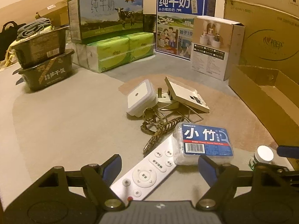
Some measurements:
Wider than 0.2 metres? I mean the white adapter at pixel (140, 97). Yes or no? No
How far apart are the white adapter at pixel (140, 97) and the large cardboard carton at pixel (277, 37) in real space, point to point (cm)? 48.2 centimetres
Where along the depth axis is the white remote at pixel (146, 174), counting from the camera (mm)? 195 millimetres
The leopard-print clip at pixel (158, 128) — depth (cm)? 25.8 centimetres
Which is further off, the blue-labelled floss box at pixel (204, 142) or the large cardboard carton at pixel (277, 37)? The large cardboard carton
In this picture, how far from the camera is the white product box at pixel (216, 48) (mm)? 421 millimetres
